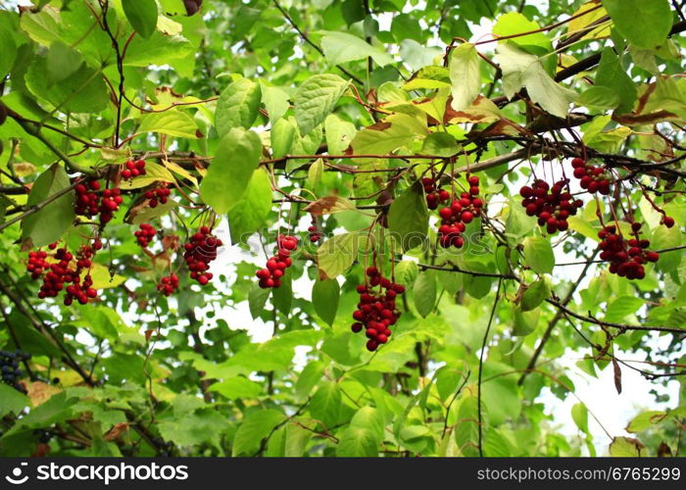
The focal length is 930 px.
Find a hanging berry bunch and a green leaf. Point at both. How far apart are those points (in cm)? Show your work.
Hanging berry bunch: at (376, 308), depth ≈ 85.8 cm
Green leaf: at (231, 170), depth ≈ 71.1 cm
Offset in the image plane ≈ 16.5 cm
Depth offset = 85.8 - 71.1 = 14.7 cm
Total distance = √(offset in the image plane² + depth offset²) = √(16.5² + 14.7²) = 22.1 cm
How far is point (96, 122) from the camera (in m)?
0.946
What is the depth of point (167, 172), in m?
0.868
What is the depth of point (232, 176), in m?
0.712
